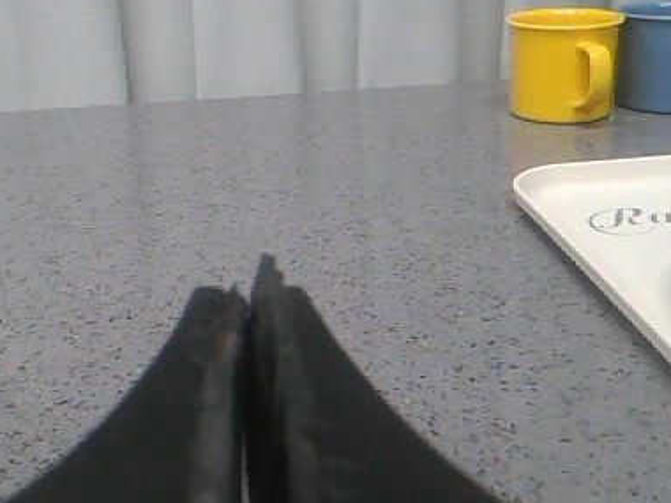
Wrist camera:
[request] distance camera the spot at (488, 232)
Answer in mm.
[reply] 432
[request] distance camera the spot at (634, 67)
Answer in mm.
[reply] 611
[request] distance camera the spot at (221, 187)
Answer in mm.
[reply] 507
